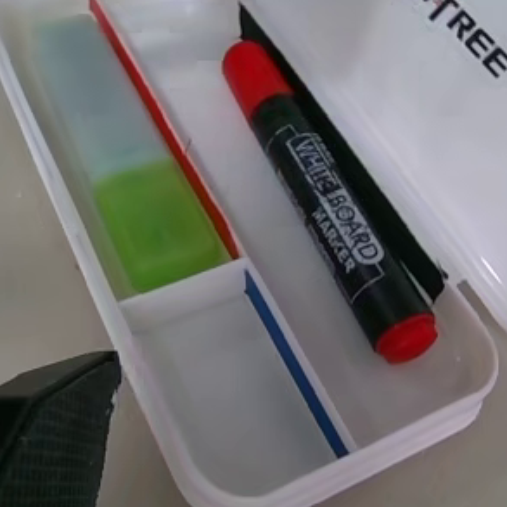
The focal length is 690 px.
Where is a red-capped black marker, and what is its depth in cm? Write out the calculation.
Position in the image: (383, 296)
Edges: (301, 216), (347, 188)
Size in pixels = sqrt((347 - 301)^2 + (216 - 188)^2) = 54 px
Actual size: about 1.4 cm
Depth = focal length * actual size / size in pixels = 690 * 1.4 / 54 = 17.9 cm
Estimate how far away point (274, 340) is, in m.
0.170
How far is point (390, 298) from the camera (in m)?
0.164
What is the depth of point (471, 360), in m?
0.168
